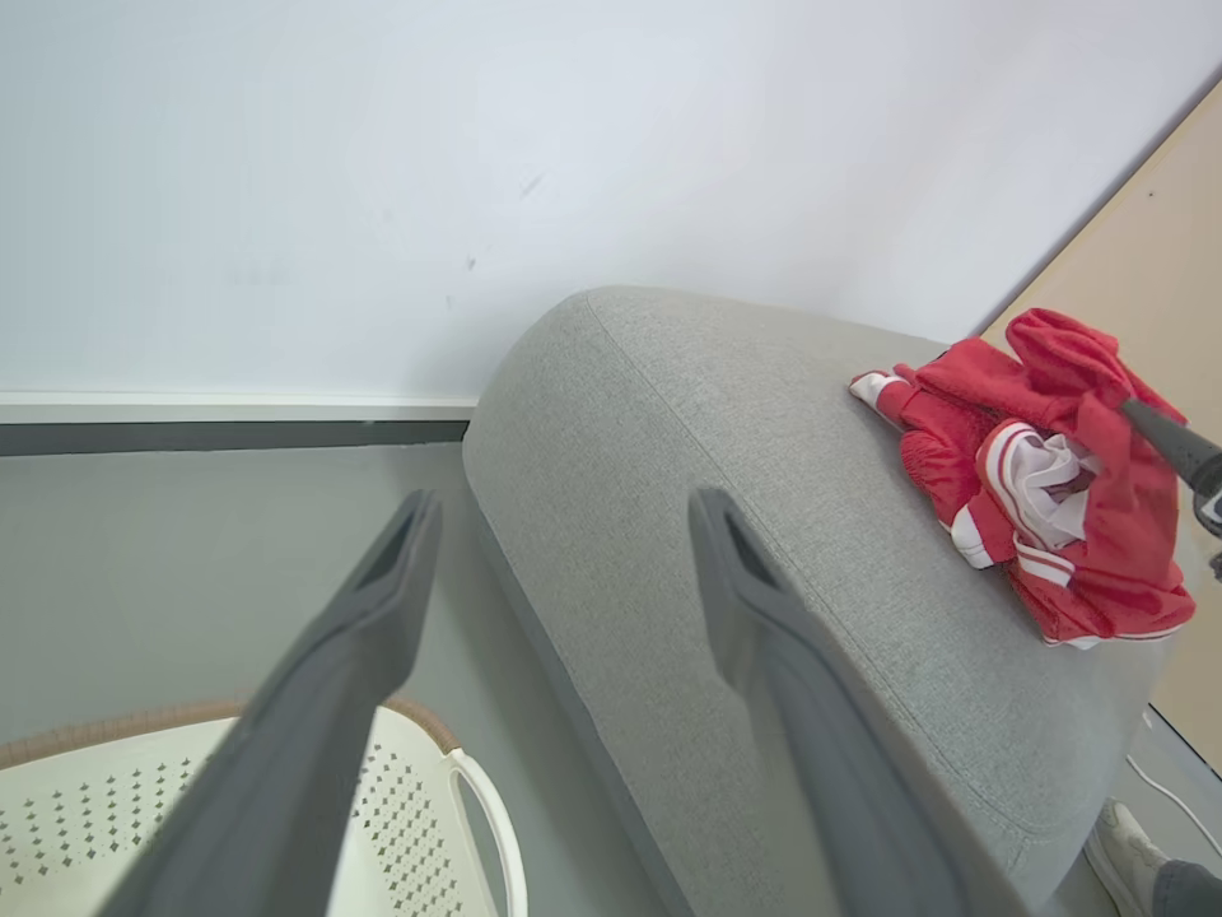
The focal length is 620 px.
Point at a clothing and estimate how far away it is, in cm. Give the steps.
Pixel: (1049, 485)
Edges: (973, 339), (1169, 632)
Apparent size = sqrt((1169 - 973)^2 + (632 - 339)^2) = 353 px
Real size: about 23.8 cm
Depth = focal length * real size / apparent size = 620 * 23.8 / 353 = 41.8 cm
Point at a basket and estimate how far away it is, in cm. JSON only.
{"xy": [14, 832], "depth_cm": 32.0}
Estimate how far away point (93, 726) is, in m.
0.314
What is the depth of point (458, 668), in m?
0.608
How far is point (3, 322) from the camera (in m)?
0.459
